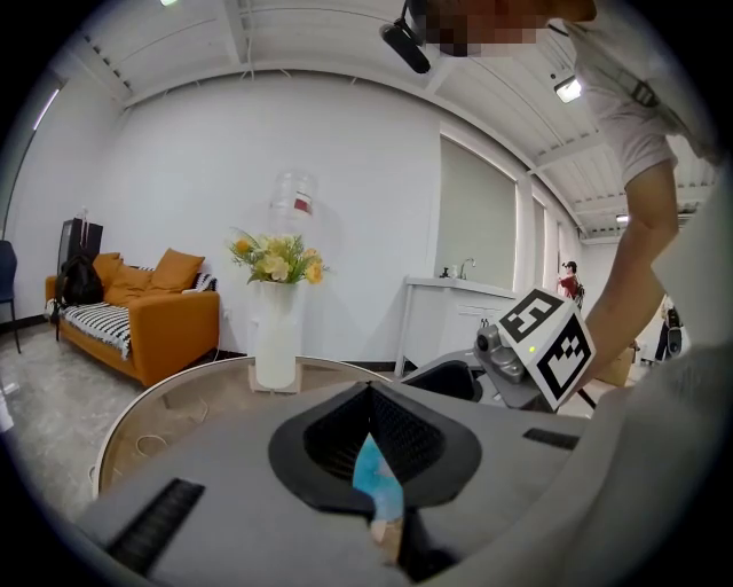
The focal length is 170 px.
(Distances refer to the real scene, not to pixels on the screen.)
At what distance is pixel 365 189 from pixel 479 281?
1.492 m

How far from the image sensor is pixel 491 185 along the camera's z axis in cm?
172.1

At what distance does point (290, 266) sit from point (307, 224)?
79.4 centimetres

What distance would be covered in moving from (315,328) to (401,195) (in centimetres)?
128.2

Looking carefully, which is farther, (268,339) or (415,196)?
(415,196)

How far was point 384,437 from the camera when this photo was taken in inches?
3.04

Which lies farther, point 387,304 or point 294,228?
point 387,304

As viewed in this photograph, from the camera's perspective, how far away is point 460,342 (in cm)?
96.3

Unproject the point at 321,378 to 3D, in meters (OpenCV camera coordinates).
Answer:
(-0.130, 0.241, 0.449)

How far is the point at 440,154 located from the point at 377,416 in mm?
2116

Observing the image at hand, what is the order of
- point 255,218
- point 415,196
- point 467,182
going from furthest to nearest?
point 467,182, point 415,196, point 255,218

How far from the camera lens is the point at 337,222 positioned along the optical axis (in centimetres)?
122.6

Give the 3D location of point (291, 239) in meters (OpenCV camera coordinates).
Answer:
(-0.162, -0.116, 0.342)

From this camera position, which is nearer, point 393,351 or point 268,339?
point 268,339

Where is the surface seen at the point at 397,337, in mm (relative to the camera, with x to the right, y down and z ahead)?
(254, 371, 1411)

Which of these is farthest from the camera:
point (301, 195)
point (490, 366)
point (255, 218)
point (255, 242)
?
point (255, 218)

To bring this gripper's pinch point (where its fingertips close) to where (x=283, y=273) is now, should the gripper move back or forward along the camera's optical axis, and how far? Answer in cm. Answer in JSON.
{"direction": "forward", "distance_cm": 20.9}

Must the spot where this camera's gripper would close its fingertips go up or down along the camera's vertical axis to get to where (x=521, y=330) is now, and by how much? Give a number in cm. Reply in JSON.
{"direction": "up", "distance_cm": 2.2}

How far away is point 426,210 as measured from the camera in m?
1.397

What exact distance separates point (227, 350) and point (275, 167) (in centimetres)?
146.8

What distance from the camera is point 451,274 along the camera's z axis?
4.633ft

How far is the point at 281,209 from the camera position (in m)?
0.873

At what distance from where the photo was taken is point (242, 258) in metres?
0.316

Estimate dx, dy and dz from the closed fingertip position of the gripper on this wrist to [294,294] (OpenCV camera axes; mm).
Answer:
(-168, -52, 255)

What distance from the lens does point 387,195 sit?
1.302 meters

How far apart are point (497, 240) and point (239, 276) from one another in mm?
2653

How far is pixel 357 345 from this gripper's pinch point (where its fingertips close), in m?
1.280
